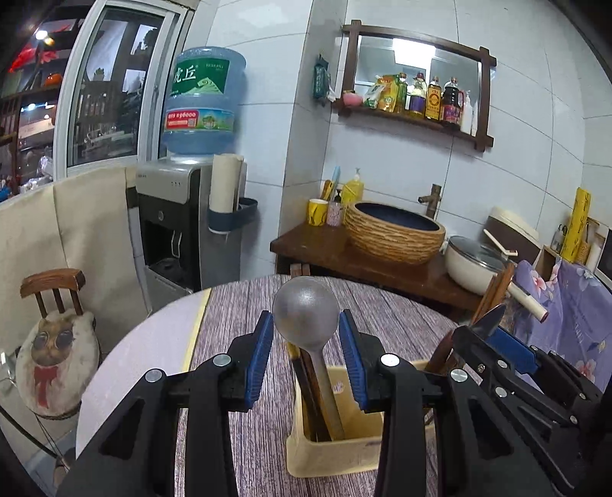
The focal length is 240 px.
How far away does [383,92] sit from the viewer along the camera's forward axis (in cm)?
78.3

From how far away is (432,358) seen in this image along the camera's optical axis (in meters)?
0.181

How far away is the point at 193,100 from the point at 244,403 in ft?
2.502

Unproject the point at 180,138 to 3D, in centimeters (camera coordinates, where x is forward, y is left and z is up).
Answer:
(59.1, 39.6, 36.9)

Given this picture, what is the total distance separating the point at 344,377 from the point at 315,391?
0.124 ft

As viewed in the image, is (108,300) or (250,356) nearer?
(250,356)

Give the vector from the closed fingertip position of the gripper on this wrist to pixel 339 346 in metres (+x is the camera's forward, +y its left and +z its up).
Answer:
(0.266, -0.059, -0.127)

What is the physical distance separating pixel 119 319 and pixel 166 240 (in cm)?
39.7

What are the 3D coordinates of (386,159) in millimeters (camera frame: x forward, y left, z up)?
(968, -364, 446)

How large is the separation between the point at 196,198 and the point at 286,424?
23.93 inches

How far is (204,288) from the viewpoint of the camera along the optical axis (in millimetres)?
768

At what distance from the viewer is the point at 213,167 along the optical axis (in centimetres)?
59.5

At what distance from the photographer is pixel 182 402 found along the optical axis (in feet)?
0.211

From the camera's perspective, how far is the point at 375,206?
94.9 centimetres

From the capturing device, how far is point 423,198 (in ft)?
2.779

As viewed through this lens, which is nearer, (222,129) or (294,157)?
(222,129)

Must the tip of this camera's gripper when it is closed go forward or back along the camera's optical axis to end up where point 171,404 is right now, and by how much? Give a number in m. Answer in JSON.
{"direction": "back", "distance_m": 0.068}

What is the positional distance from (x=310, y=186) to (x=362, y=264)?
1.498ft

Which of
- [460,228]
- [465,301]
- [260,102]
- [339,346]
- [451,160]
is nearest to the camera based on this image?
[339,346]

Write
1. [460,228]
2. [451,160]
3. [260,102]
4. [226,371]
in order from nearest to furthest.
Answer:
1. [226,371]
2. [260,102]
3. [451,160]
4. [460,228]

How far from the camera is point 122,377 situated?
0.775ft

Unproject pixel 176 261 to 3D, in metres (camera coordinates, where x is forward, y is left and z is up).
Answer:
(0.857, 0.535, -0.021)

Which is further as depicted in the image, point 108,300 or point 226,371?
point 108,300

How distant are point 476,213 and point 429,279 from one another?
0.529m

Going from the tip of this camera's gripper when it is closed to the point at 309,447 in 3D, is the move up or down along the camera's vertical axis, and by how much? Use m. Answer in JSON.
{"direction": "down", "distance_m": 0.089}

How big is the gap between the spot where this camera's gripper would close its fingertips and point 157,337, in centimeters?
34.3

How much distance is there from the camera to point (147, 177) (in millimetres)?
614
